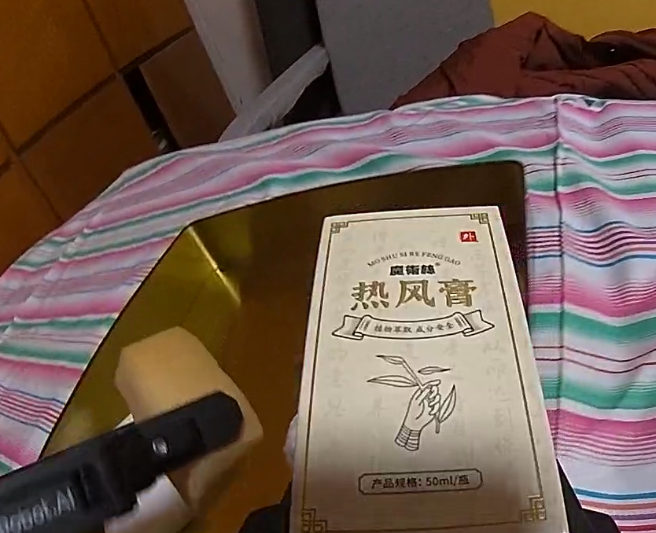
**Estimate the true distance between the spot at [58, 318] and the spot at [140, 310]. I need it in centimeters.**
Approx. 23.2 cm.

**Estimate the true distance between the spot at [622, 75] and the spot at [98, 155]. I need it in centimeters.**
Approx. 101.2 cm.

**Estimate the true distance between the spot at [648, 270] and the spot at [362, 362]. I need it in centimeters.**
Approx. 21.5 cm.

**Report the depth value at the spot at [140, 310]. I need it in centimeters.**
Approx. 33.7 cm.

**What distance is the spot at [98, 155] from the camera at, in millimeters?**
Approx. 1002 mm.

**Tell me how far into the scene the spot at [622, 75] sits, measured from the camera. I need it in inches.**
Approx. 18.0 in.

